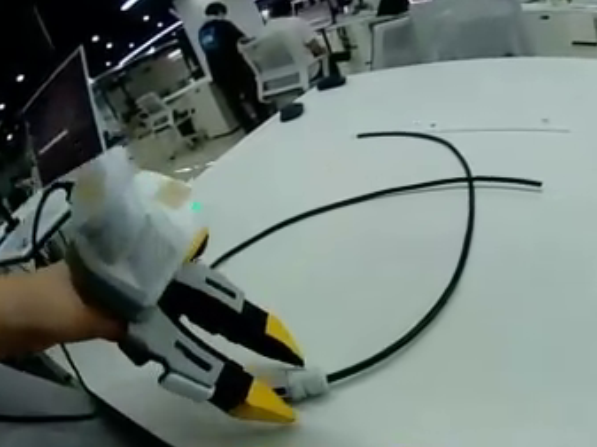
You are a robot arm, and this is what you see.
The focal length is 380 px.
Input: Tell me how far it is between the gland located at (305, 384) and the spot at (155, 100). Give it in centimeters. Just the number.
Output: 541
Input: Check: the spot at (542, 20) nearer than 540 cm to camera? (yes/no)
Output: Yes
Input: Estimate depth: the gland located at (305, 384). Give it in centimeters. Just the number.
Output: 25
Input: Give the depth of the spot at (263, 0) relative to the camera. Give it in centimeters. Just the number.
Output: 535
